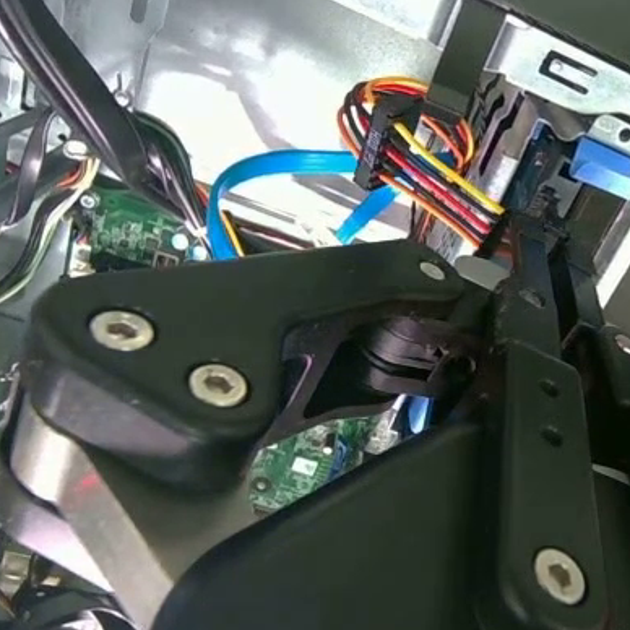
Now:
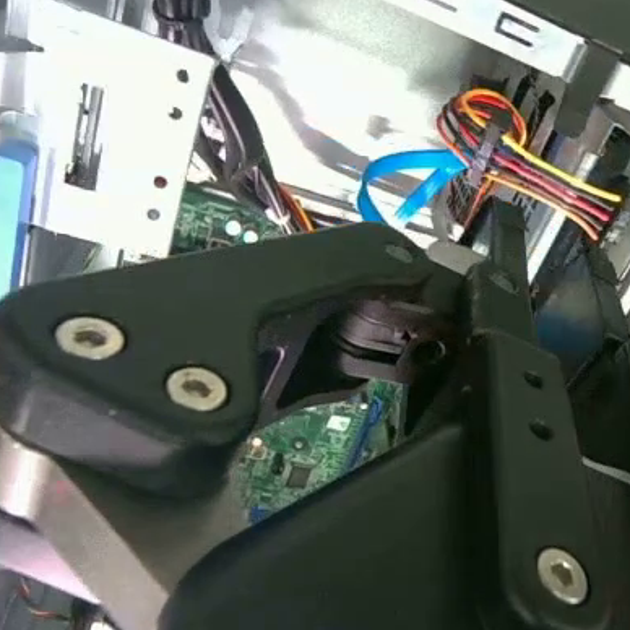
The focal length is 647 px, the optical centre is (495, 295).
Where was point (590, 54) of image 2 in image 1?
[467, 10]
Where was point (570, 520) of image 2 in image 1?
on the gripper
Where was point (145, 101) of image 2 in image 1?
out of view
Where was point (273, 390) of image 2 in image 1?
on the gripper
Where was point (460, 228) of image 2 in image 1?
hidden
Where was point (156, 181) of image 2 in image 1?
out of view
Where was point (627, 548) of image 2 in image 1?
on the gripper
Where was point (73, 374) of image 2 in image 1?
on the gripper
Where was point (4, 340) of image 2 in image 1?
on the gripper
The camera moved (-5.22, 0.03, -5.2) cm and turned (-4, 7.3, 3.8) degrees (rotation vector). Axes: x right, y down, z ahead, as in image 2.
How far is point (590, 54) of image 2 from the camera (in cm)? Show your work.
Same point in image 1: (467, 10)
Lens distortion: small
With the camera's turn undone = (467, 10) rotated by (4, -7.3, -3.8) degrees = (360, -45)
Disparity in x = 360 - 590 = -230 px
Pixels from centre = 360 - 495 = -135 px
Depth = (focal length * move right - pixels from centre * move ahead) / disparity = (647 * (-5.22) - (-135) * (-5.2)) / (-230) = (-3377.34 - 702) / (-230) = -4079.34 / (-230) = 17.7 cm
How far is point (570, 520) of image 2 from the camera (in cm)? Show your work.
Same point in image 1: it moves with the camera, so can't triangulate
Depth by eye: about 6.9 cm
